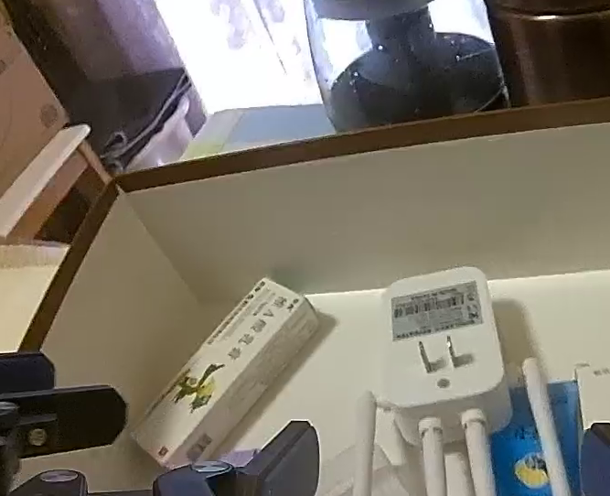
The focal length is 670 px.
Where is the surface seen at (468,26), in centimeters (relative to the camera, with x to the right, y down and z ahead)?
(9.8, -13.9, 40.2)

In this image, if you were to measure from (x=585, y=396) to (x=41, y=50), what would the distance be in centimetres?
211.2

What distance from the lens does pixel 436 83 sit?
39.6 cm

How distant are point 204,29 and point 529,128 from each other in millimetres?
1582

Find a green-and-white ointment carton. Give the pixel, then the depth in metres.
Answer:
[232, 372], 0.378 metres

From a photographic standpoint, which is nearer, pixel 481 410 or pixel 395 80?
pixel 481 410

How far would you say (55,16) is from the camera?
195.7 centimetres

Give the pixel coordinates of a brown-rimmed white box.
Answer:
(433, 215)

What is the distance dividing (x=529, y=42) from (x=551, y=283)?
0.445ft

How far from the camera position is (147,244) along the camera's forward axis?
1.379ft

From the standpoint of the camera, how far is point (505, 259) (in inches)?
14.49

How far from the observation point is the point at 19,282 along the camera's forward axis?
112.5 cm

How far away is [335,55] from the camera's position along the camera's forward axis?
0.413m

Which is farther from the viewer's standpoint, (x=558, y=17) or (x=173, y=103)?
(x=173, y=103)

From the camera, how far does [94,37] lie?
195.8 cm

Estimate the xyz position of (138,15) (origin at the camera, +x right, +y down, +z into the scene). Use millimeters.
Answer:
(-487, -643, 1810)

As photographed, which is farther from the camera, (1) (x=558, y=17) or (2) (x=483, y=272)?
(2) (x=483, y=272)

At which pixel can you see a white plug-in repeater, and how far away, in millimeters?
(444, 344), 320 millimeters

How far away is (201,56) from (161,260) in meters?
1.502

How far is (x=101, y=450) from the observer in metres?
0.358
